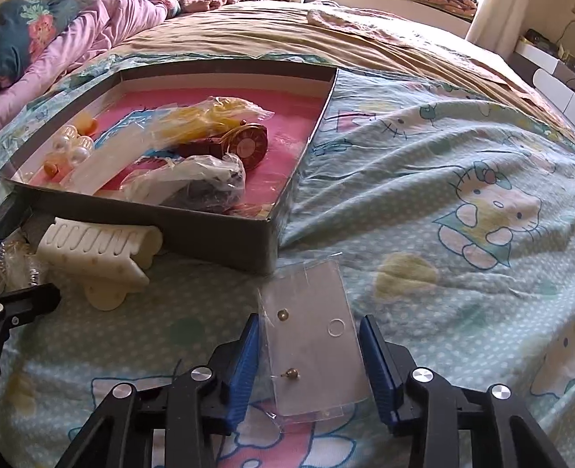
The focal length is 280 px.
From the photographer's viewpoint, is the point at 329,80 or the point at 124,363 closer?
the point at 124,363

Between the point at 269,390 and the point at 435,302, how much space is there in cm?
9.2

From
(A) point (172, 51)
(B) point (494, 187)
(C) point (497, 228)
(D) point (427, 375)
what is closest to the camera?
(D) point (427, 375)

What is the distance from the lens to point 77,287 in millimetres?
128

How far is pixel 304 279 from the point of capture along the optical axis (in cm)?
12.4

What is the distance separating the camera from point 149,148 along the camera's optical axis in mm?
184

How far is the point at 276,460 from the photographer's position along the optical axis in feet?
0.253

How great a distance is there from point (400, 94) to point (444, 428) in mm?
330

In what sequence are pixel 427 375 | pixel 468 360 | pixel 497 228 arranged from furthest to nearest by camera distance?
pixel 497 228, pixel 468 360, pixel 427 375

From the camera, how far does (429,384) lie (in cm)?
6.3

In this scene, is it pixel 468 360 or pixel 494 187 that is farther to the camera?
pixel 494 187

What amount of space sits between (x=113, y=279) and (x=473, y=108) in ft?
1.306

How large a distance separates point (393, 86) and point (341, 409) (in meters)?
0.340

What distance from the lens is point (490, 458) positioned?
1.41 inches

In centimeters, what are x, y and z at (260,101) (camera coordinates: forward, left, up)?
(25.7, 3.0, 13.5)

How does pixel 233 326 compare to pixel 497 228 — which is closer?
pixel 233 326

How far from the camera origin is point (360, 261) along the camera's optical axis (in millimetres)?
142

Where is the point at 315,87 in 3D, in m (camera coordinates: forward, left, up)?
(0.260, -0.026, 0.155)

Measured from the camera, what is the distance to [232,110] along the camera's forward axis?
0.175m

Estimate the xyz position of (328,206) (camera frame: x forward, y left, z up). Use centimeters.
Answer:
(16.5, -2.5, 1.7)

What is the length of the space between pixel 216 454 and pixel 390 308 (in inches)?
4.07

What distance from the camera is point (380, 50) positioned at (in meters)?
0.443

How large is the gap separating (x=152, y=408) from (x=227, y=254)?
3.16 inches
